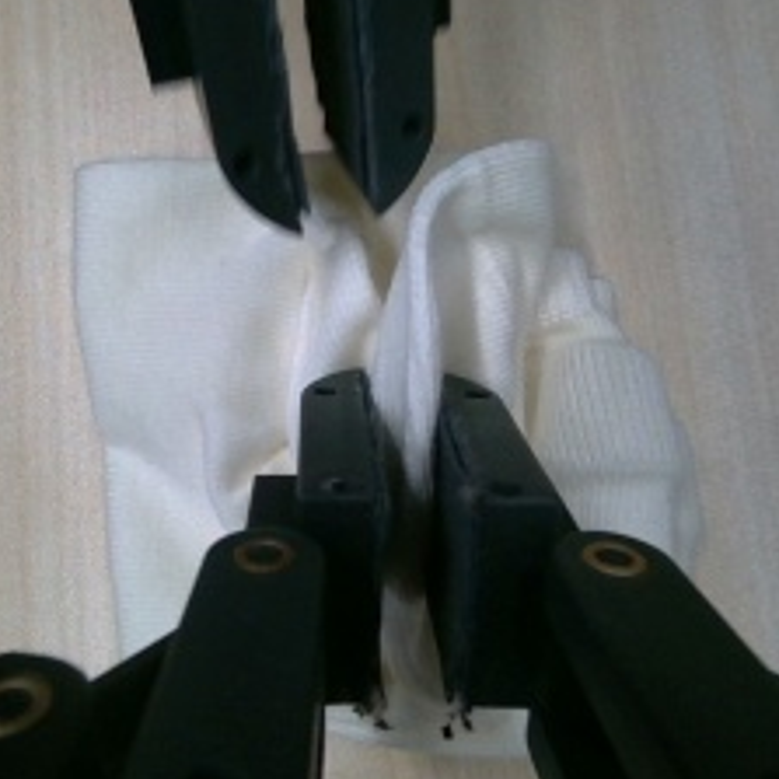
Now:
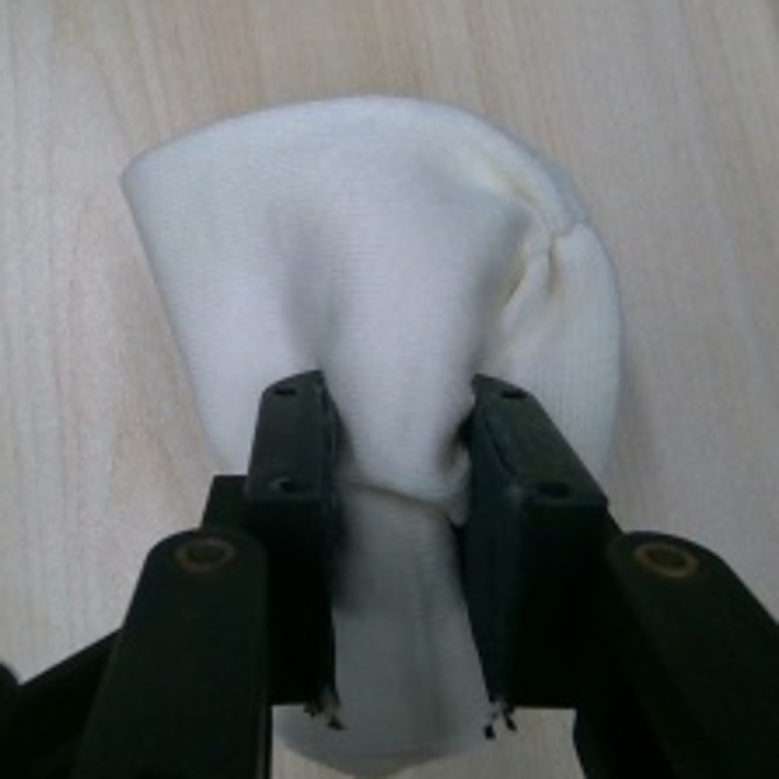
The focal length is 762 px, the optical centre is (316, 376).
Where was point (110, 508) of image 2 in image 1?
hidden
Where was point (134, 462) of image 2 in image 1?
hidden
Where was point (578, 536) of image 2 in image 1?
on the gripper
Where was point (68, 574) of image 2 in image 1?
hidden
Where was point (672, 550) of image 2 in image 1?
on the gripper
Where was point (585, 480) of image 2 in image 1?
on the gripper
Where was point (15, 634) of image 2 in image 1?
out of view
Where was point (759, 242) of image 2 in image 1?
out of view
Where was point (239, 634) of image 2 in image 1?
on the gripper
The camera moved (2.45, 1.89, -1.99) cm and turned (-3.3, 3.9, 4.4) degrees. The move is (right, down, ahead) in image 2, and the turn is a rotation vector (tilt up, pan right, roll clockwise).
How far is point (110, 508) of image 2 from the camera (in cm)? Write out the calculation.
In image 1: hidden, so can't triangulate
Estimated depth ≈ 14.5 cm
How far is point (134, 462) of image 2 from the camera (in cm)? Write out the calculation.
In image 1: hidden, so can't triangulate
Estimated depth ≈ 14.6 cm
